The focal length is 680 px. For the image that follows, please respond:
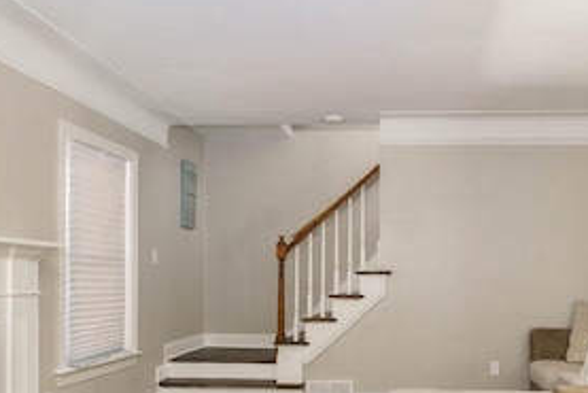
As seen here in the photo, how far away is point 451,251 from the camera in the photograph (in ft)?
18.1

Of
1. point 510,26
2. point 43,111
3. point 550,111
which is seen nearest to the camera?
point 510,26

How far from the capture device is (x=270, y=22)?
3665mm

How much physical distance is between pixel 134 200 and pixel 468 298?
2754mm

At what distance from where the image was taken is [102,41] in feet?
13.5

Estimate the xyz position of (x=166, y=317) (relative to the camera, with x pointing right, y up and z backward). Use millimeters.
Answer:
(-1089, -1084, -6119)

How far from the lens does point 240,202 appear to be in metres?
7.40

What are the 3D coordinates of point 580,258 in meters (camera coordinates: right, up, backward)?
(2.38, -0.50, -5.31)

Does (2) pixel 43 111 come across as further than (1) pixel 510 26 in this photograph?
Yes

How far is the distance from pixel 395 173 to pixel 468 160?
0.61m

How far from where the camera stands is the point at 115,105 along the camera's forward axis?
202 inches

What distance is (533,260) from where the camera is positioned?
212 inches

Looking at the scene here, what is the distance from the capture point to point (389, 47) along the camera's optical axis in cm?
394

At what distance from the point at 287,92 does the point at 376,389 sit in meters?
2.49

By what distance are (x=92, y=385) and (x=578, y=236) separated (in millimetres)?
3867

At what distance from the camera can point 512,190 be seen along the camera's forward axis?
5.47m

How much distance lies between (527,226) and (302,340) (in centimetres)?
212

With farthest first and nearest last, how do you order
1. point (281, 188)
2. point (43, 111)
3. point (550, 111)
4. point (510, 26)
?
point (281, 188) → point (550, 111) → point (43, 111) → point (510, 26)

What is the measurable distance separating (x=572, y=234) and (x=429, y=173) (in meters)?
1.29

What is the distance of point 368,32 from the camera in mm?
3721

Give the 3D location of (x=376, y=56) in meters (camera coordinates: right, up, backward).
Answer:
(0.51, 0.82, -4.10)

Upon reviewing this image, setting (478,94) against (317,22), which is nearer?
(317,22)

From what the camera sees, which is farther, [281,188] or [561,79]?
[281,188]
